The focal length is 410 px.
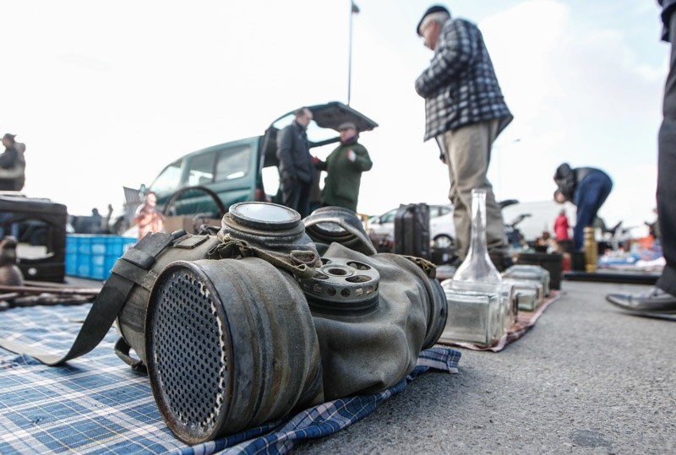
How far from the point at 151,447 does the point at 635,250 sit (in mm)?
12341

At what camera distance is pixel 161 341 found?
2.66ft

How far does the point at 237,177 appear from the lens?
186 inches

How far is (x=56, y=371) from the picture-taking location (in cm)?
121

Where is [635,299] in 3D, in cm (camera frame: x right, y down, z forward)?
(185, 45, 254)

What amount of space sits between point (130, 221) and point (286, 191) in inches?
122

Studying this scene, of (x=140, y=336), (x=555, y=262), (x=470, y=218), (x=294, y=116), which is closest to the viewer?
(x=140, y=336)

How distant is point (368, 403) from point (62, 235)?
366 centimetres

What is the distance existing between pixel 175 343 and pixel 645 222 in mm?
12696

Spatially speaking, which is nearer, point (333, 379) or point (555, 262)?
point (333, 379)

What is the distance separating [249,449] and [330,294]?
34 cm

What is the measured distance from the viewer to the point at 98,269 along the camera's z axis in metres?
4.21

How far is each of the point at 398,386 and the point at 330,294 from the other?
0.35m

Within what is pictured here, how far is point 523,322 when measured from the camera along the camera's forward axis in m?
2.20

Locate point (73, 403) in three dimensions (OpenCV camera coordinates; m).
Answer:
(-0.62, 0.41, 0.96)

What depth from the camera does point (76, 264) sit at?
178 inches

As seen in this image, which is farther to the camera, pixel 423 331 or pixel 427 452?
pixel 423 331

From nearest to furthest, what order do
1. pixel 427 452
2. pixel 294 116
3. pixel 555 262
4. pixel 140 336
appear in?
pixel 427 452 < pixel 140 336 < pixel 555 262 < pixel 294 116

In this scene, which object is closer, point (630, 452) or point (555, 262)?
point (630, 452)

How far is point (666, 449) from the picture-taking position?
797mm

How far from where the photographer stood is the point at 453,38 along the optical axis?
2908 mm

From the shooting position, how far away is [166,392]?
80 centimetres

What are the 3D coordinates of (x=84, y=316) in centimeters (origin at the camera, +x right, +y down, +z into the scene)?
(-131, 46, 212)
